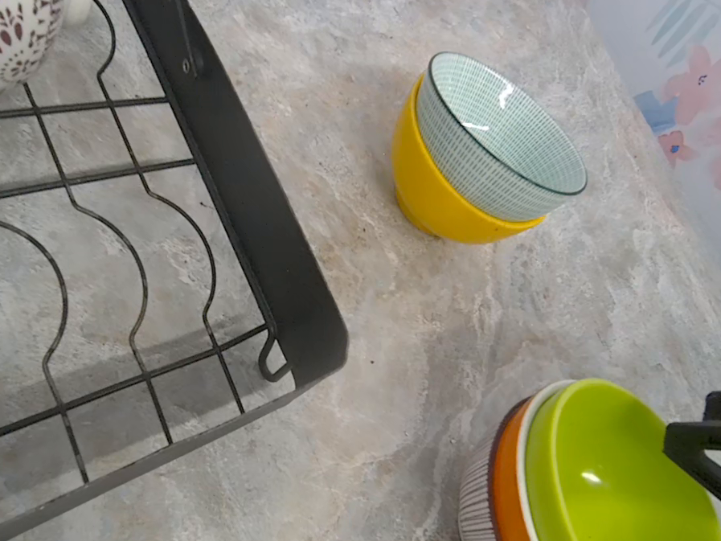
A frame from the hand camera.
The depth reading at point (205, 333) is 25 centimeters.
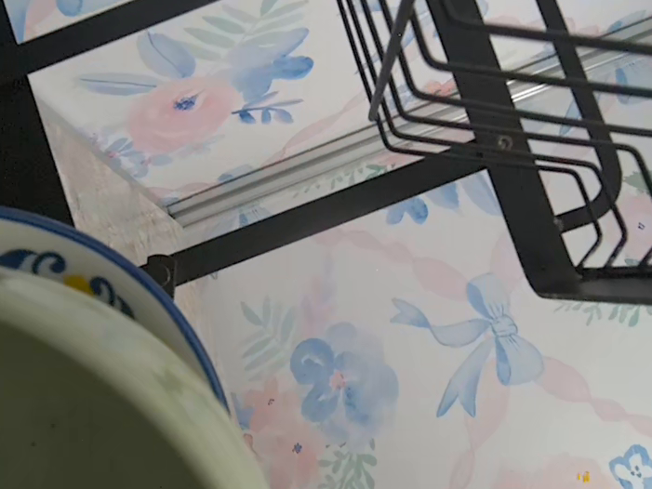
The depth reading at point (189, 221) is 81 centimeters.
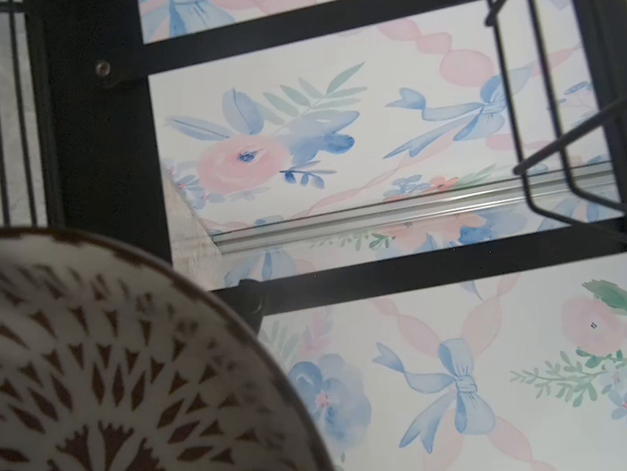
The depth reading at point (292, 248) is 77 centimeters.
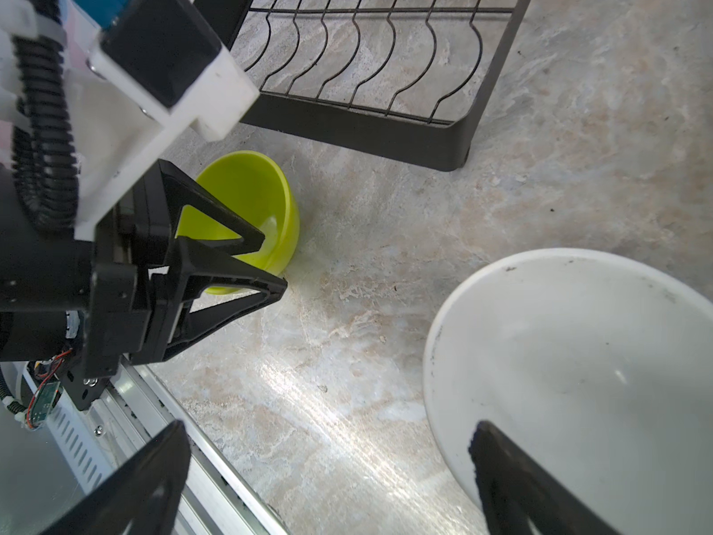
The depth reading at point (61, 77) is 9 centimeters.
